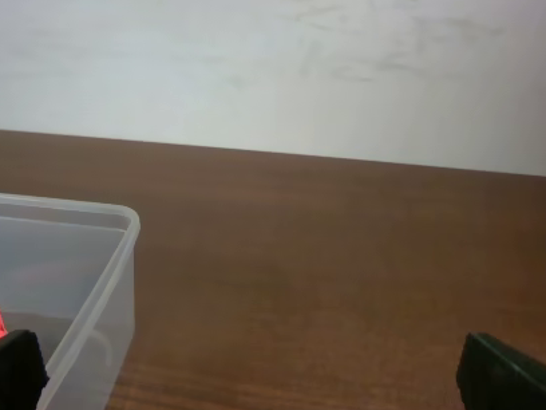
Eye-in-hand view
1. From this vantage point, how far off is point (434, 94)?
Approximately 57.7 centimeters.
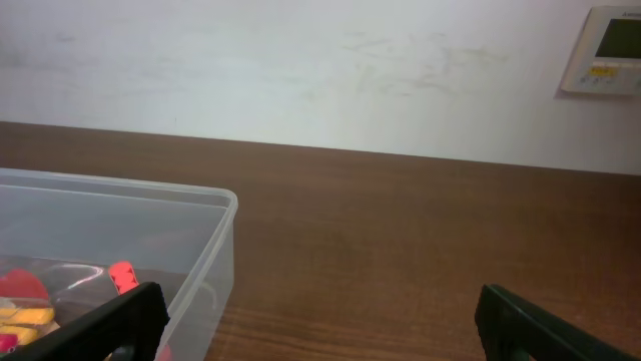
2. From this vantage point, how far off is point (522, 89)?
Approximately 54.0 centimeters.
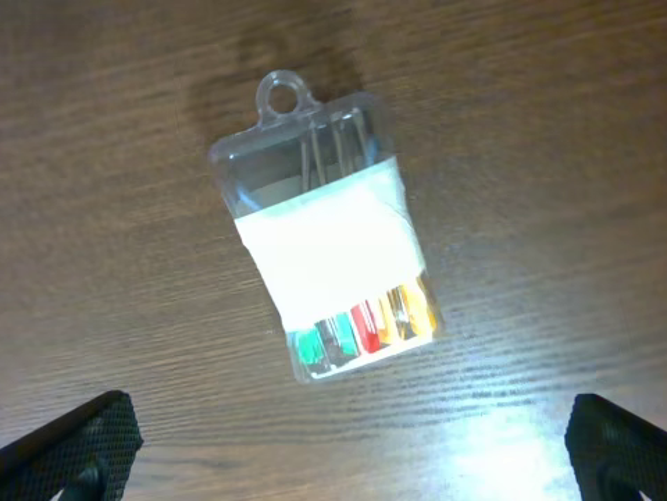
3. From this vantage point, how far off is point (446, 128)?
Approximately 19.8 centimeters.
